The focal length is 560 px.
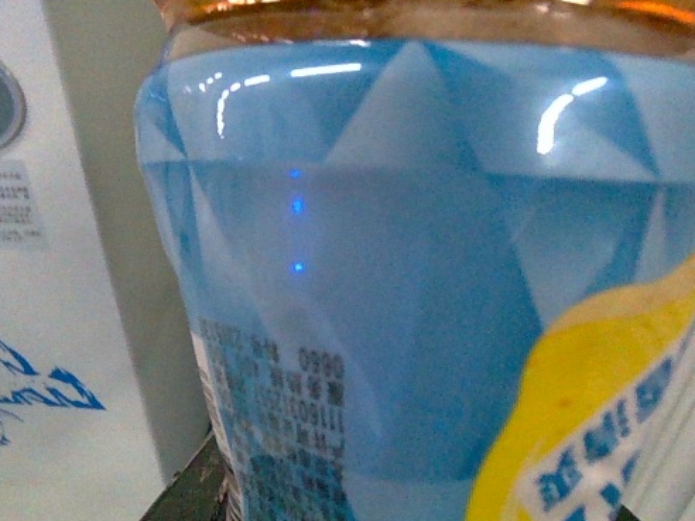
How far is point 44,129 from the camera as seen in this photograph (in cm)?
34.3

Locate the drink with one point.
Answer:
(432, 291)

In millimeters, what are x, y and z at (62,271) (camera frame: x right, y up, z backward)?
(-210, -8, -403)

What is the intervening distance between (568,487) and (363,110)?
46mm

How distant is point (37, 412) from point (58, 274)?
160mm

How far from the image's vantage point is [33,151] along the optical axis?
1.152 ft

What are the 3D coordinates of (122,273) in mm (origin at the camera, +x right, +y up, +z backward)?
(-171, -10, -418)

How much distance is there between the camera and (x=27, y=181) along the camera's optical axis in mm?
363

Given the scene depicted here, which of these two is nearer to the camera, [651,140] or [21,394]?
[651,140]

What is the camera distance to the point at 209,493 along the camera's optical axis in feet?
0.237

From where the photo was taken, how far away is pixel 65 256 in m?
0.397

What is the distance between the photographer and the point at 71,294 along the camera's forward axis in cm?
41.4

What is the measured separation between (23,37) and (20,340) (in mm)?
245

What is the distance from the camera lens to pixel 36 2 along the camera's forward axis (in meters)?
0.306

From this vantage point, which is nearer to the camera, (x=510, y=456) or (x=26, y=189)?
(x=510, y=456)

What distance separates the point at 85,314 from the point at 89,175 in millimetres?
119

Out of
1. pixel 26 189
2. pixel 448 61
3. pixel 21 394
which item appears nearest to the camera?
pixel 448 61

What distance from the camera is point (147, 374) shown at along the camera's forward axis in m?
0.472
